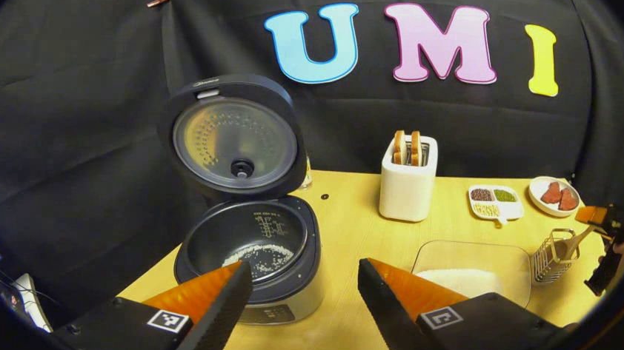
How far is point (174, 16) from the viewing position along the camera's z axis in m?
0.715

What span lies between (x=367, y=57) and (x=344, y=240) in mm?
618

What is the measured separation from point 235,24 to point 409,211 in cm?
95.3

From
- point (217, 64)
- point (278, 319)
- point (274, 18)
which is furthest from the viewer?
point (217, 64)

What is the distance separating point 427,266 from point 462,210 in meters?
0.237

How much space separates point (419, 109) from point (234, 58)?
71.6cm

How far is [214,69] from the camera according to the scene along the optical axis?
816mm

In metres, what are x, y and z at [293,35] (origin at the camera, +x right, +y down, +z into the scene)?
(-0.059, -0.546, 0.683)

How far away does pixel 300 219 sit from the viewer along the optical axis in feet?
1.233

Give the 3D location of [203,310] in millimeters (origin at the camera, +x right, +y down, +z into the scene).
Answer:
(-47, 70, 82)

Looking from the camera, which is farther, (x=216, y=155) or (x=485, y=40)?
(x=485, y=40)

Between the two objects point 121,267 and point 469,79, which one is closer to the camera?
point 469,79

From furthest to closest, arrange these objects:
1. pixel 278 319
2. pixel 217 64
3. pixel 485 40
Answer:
pixel 217 64
pixel 485 40
pixel 278 319

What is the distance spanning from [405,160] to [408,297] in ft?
1.549

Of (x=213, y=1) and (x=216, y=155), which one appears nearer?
(x=216, y=155)

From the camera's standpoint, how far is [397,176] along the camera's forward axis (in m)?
0.496

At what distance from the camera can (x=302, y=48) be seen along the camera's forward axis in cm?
70.0

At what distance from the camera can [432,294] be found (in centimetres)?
9.0

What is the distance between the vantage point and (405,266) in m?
0.428

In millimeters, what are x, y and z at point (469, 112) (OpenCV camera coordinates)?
(517, -217, 624)

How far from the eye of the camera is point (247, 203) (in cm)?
43.8

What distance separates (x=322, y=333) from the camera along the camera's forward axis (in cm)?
31.0

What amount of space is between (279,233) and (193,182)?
204 millimetres
